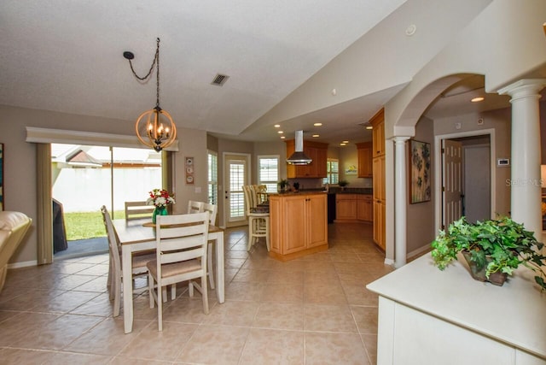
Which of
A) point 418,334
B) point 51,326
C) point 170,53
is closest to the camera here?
point 418,334

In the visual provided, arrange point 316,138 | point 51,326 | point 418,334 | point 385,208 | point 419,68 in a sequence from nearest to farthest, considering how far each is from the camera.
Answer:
point 418,334
point 51,326
point 419,68
point 385,208
point 316,138

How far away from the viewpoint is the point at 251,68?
12.1 ft

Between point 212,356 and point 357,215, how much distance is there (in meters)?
6.27

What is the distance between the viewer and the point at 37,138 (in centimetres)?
369

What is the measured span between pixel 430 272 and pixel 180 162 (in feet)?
15.7

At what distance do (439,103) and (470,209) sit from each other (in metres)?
4.13

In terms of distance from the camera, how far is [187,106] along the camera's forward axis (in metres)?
4.45

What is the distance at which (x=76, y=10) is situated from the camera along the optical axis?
2.47 meters

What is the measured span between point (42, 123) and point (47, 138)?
0.95ft

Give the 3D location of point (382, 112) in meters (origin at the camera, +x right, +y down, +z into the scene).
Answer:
(1.76, -1.12, 3.82)

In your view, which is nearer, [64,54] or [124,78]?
[64,54]

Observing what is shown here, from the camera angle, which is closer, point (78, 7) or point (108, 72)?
point (78, 7)

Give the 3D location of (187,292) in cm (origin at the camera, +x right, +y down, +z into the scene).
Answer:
(-102, 131, 283)

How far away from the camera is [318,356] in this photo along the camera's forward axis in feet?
5.79

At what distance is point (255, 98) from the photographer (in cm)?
450

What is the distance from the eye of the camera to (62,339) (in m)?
1.99

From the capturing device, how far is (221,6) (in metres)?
2.62

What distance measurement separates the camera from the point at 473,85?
111 inches

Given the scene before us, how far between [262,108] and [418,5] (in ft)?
9.58

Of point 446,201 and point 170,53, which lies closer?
point 170,53

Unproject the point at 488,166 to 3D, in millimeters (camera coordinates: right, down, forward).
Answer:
(5394, -406, 5957)

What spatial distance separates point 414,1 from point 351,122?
7.18 feet
